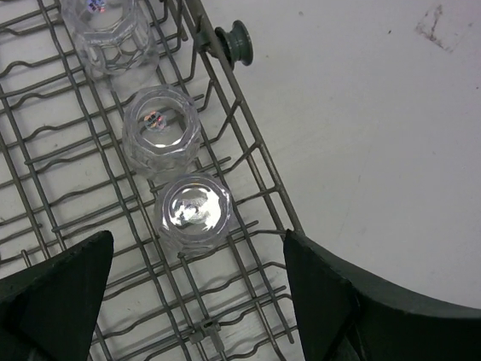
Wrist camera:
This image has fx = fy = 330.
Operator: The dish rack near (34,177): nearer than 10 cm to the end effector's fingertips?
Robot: No.
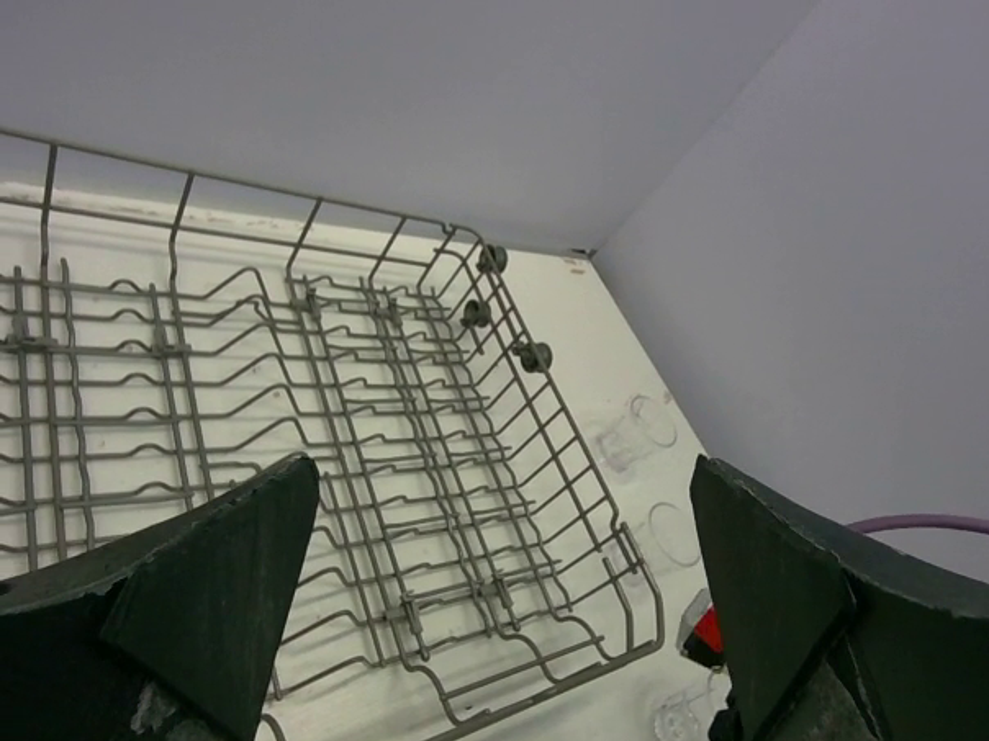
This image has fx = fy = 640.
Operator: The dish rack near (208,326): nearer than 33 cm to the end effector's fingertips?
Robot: No.
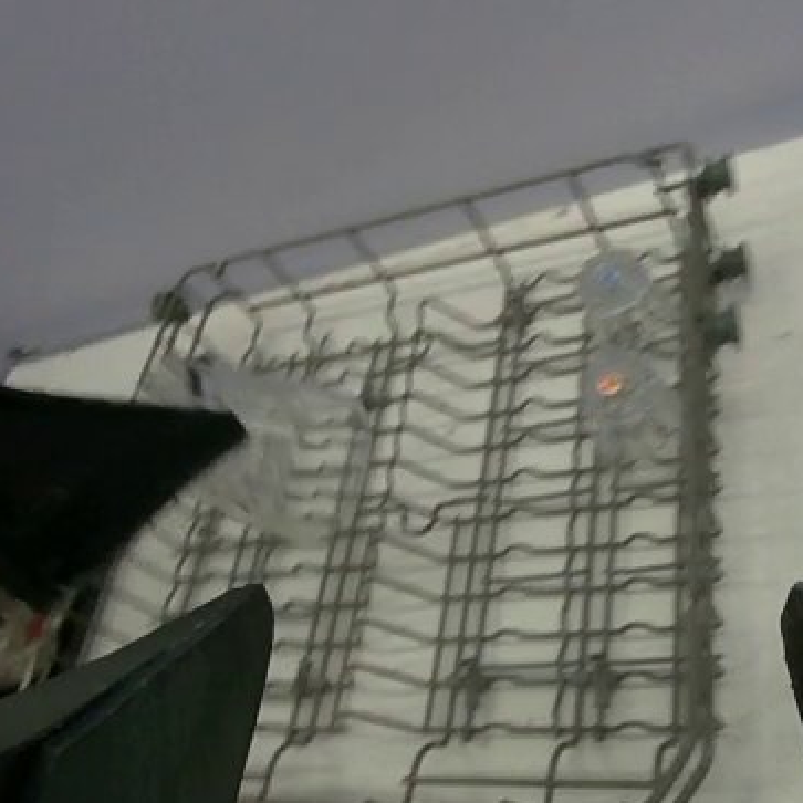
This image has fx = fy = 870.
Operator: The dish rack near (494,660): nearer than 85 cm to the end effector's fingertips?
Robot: Yes.
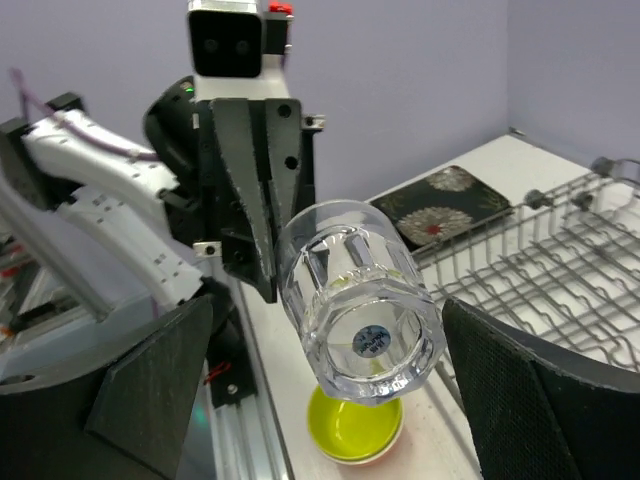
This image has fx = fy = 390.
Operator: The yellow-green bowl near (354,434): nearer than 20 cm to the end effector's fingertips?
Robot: No.
